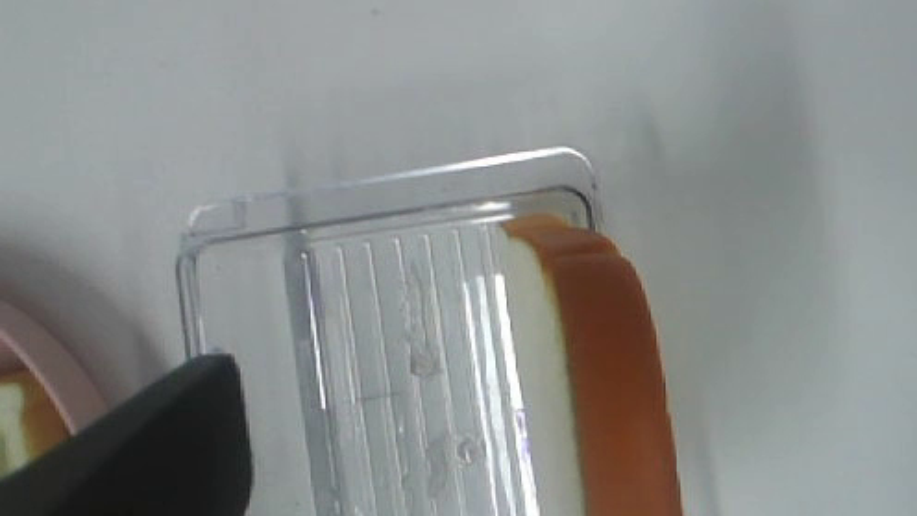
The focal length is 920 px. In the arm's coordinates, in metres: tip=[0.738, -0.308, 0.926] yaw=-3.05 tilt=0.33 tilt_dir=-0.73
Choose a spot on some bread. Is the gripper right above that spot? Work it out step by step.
Bread: pixel (30, 422)
Going straight down, the gripper lands at: (710, 198)
Offset right in the image ≈ -0.231 m
Offset up in the image ≈ -0.082 m
Image right, in the arm's axes = (cos(yaw), sin(yaw)) = (cos(-3.05), sin(-3.05)) = (-0.996, -0.091)
Image up, in the arm's axes = (-sin(yaw), cos(yaw)) = (0.091, -0.996)
Move = offset right · image right + offset up · image up = -0.231 · (-0.996, -0.091) + (-0.082) · (0.091, -0.996) = (0.223, 0.103) m
Target = tip + move = (0.738, -0.308) + (0.223, 0.103) = (0.961, -0.205) m
Distance to move = √(0.223² + 0.103²) = 0.246 m
Lined up (within 0.02 m)? 0.246 ≥ 0.02, so no
